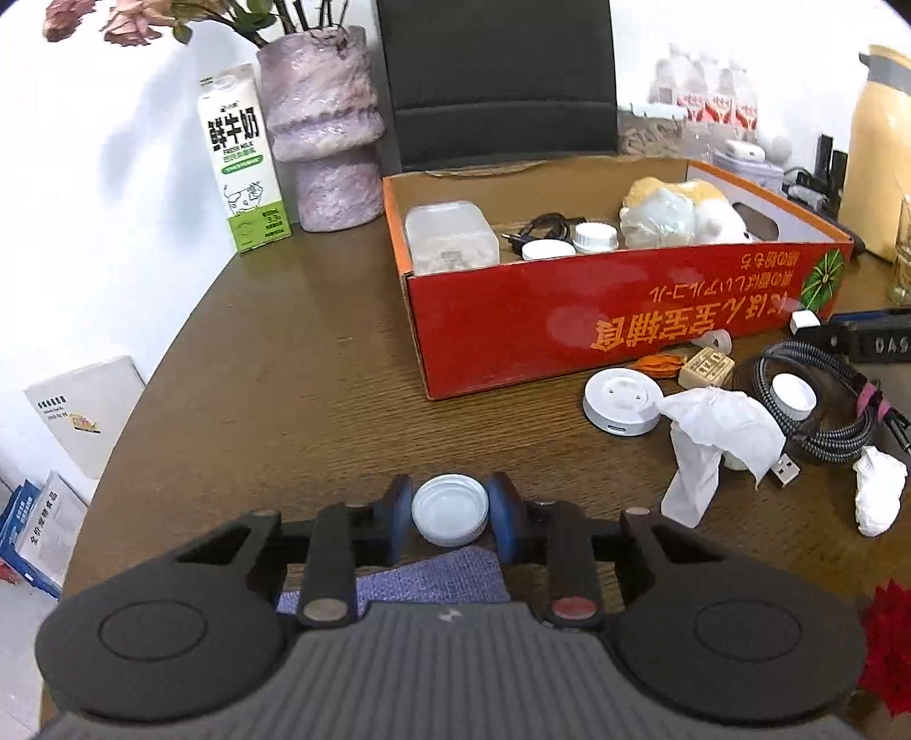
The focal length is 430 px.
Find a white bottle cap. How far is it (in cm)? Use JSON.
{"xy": [450, 516], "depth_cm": 14.5}
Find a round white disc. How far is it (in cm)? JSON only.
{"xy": [622, 402], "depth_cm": 19.1}
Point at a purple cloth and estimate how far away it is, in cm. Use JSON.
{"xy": [433, 575], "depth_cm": 13.9}
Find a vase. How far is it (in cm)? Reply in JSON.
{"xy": [325, 131], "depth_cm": 37.5}
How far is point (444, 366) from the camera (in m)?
0.201
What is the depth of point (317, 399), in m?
0.232
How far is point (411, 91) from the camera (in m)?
0.372
